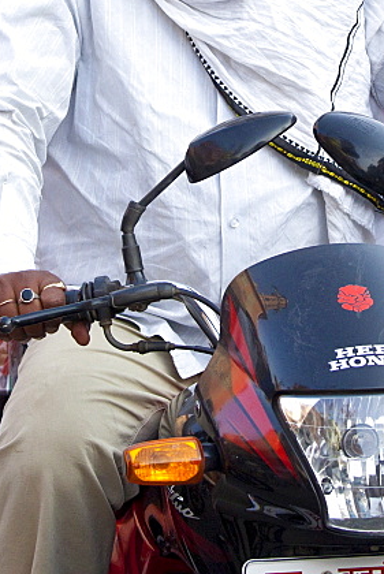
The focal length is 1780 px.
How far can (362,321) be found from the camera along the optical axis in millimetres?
1857

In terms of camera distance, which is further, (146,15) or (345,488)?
(146,15)

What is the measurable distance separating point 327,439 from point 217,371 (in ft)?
0.64

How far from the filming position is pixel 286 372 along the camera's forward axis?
1.82m

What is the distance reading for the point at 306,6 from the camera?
243 cm

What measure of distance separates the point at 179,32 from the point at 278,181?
0.86ft

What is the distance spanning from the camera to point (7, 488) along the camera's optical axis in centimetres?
215

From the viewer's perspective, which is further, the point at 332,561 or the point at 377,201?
the point at 377,201

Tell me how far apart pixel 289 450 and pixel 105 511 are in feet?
1.39

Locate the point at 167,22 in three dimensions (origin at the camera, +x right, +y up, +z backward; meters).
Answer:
(-0.03, 0.36, -2.41)

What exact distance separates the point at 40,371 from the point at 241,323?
1.26 feet

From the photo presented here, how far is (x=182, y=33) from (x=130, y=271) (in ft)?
1.64

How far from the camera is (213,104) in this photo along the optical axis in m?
2.36

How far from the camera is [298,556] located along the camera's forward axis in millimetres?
1854

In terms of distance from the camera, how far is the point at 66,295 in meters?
2.04

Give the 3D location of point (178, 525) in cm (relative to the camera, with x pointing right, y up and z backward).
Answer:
(-2, -27, -206)

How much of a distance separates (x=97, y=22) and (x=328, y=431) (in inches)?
33.5

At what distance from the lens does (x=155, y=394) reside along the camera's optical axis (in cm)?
223

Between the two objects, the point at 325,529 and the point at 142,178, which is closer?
the point at 325,529

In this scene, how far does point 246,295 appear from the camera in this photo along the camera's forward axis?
194cm

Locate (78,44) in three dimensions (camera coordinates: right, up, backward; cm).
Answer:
(-16, 33, -244)
